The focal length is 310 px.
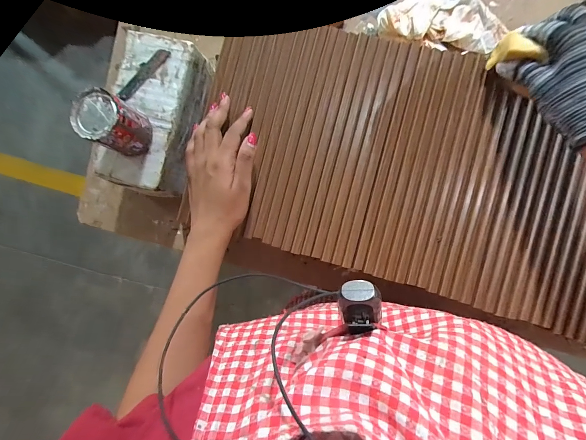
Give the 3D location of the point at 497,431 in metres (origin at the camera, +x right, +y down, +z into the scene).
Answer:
(0.099, 0.102, 0.147)

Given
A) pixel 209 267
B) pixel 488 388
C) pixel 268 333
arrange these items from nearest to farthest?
1. pixel 488 388
2. pixel 268 333
3. pixel 209 267

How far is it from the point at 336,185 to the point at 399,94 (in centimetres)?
13.8

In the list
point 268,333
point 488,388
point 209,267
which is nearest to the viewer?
point 488,388

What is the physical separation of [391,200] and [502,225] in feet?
0.442

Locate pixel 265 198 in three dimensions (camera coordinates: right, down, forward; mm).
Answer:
(-37, -29, 407)

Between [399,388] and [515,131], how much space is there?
1.200 ft

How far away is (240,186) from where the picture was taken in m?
0.365

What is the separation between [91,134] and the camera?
14.83 inches

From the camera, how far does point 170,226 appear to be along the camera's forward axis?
1.821 feet

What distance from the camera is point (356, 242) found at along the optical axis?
0.389m

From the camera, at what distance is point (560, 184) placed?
0.363 metres

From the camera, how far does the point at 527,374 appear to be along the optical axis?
0.175 meters

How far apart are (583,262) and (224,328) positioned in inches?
16.30

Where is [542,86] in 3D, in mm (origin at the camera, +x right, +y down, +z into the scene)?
(249, -133, 305)

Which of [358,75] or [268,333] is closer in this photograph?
[268,333]

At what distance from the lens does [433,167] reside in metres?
0.381

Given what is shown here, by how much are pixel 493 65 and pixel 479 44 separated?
15.1 centimetres

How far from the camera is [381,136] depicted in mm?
389

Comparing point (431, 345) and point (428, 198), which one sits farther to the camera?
point (428, 198)

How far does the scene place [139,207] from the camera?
1.857ft

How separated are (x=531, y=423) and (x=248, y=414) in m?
0.144

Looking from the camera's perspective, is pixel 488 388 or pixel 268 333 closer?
pixel 488 388
